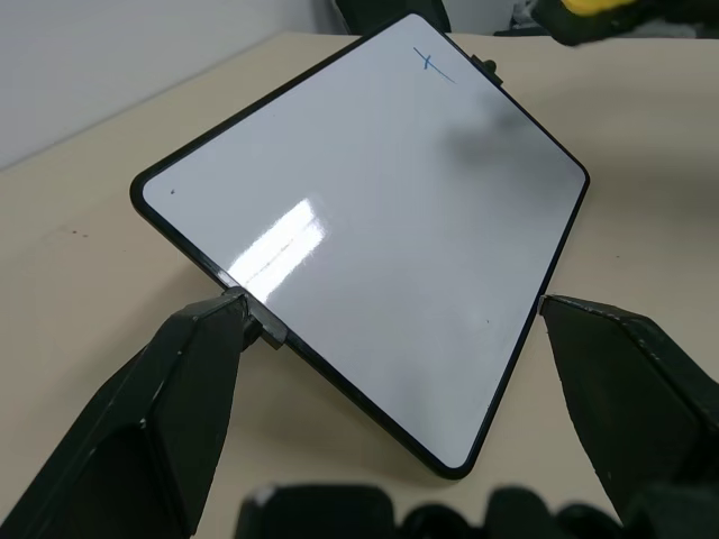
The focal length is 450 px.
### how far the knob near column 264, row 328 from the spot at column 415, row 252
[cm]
The distance is about 9.8 cm.

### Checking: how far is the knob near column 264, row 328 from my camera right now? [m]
I'd estimate 0.188 m.

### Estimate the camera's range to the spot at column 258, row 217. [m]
0.212 m, roughly.

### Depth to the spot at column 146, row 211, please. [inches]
Roughly 7.4 in from the viewpoint.

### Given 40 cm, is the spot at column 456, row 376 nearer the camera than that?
yes

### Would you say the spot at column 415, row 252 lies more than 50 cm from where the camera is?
no

